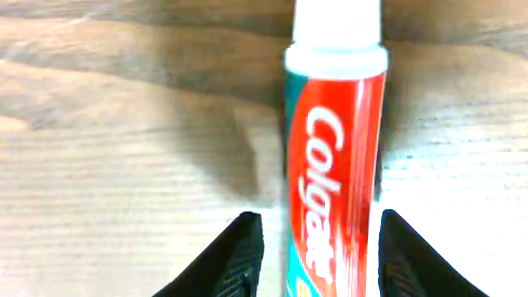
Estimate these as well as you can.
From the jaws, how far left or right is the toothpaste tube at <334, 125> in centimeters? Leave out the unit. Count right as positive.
+0.6
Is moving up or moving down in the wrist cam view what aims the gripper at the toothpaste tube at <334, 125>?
up
